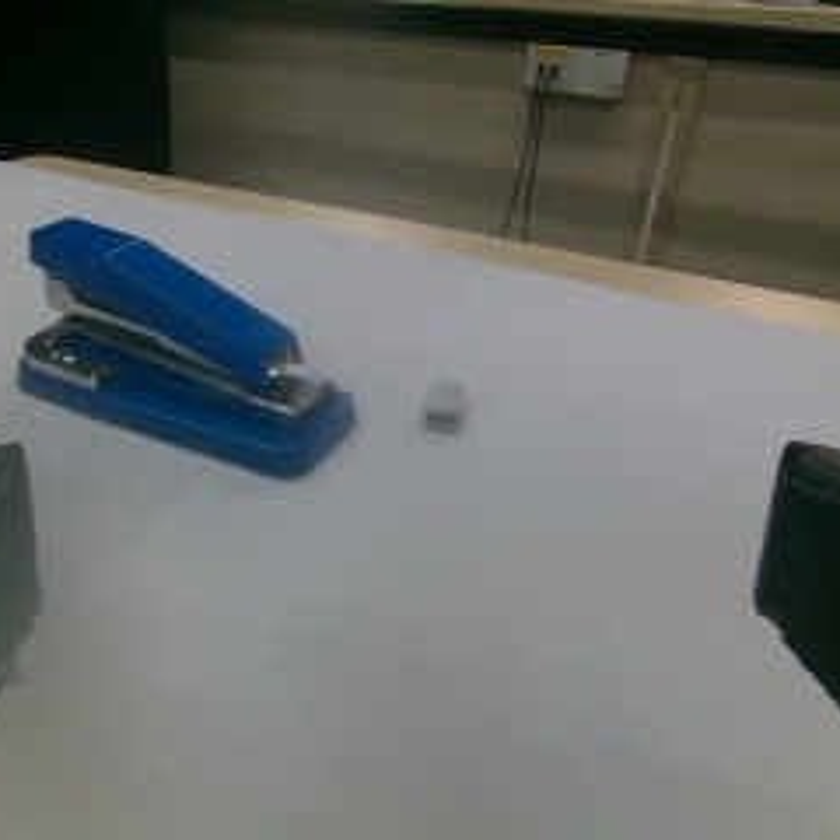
Operator: I'm curious how wide the stapler at pixel x=162, y=358 is.
1: 2.9 centimeters 2: 1.4 centimeters 3: 11.5 centimeters 4: 5.7 centimeters
Robot: 4
Operator: What's the range from the camera to the stapler at pixel x=162, y=358?
1: 60.6 centimeters 2: 290.4 centimeters 3: 27.7 centimeters 4: 132.7 centimeters
Robot: 3
